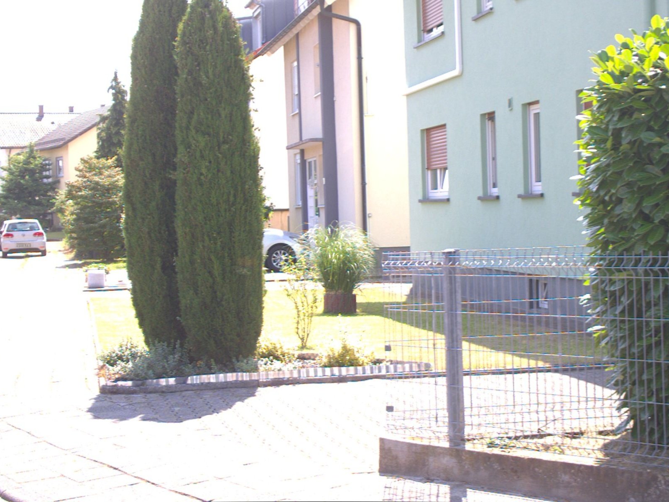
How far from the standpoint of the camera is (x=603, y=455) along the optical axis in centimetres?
772

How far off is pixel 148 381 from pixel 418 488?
5.06 metres

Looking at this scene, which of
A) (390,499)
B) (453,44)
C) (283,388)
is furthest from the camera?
(453,44)

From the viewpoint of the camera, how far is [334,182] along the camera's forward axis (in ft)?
121

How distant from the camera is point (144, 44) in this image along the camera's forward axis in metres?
13.0

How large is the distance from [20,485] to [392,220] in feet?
82.3

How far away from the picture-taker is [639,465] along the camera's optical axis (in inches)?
285

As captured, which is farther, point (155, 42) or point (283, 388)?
point (155, 42)

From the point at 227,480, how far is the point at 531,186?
12406 mm

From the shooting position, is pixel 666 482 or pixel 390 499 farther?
pixel 390 499

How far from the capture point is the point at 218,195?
12.3m

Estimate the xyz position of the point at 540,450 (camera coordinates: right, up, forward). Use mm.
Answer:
(1152, -1108, 8039)

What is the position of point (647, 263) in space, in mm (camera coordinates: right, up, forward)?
(1620, -66, 7440)

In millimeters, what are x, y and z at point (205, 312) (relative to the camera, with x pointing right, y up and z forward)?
(-1120, -526, 12391)

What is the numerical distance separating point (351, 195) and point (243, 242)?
23.2 metres

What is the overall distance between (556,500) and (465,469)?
0.60 meters

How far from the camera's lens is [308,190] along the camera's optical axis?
141 feet

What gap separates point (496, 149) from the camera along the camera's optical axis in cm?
2176

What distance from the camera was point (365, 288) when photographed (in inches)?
812

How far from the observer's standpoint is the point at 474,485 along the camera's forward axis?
7.70 metres

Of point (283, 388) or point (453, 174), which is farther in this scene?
point (453, 174)

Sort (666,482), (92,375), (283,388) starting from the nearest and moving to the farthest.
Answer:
(666,482), (283,388), (92,375)

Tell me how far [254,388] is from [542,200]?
8546 mm
